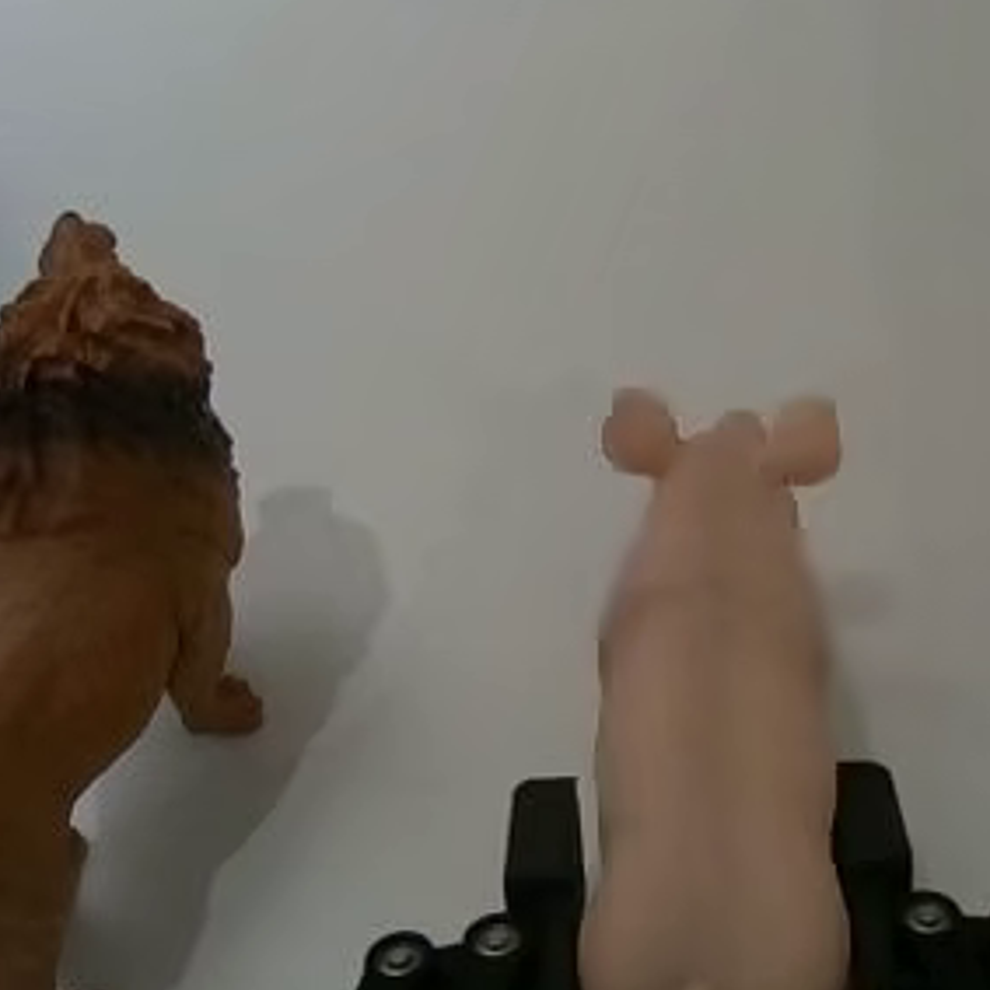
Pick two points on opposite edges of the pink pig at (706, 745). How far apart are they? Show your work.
Actual size ~ 2.8 cm
Edge pixels: (596, 745), (834, 745)
Apparent size = 834 - 596 = 238 px
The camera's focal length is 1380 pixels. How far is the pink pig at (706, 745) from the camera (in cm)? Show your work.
Depth = focal length * actual size / apparent size = 1380 * 2.8 / 238 = 16.2 cm
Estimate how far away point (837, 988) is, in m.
0.147
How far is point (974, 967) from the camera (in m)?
0.141
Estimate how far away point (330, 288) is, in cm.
25.6
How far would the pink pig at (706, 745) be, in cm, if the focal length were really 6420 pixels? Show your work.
Depth = focal length * actual size / apparent size = 6420 * 2.8 / 238 = 75.5 cm
